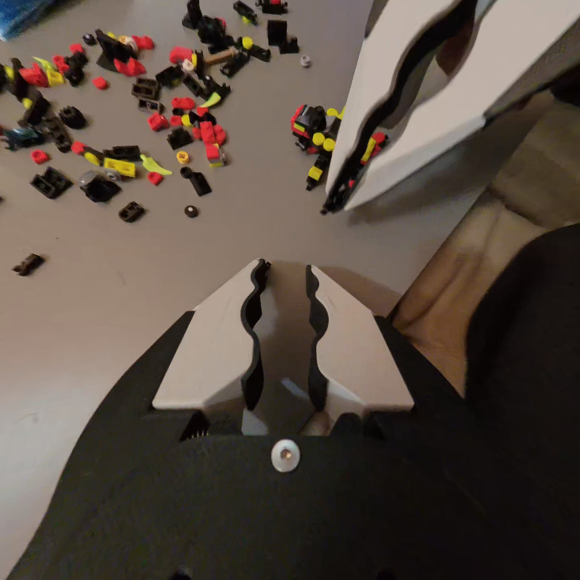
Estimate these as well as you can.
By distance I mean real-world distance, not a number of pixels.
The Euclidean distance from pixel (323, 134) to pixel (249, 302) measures 13.5 cm.
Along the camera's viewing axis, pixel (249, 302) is 10.1 cm out.
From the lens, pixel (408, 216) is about 18.3 cm away.
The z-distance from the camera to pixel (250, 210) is 17.0 cm.
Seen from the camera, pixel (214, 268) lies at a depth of 15.9 cm.
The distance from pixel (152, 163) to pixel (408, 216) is 18.6 cm.
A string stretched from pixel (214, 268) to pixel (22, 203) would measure 12.6 cm.
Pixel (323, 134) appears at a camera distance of 16.6 cm.
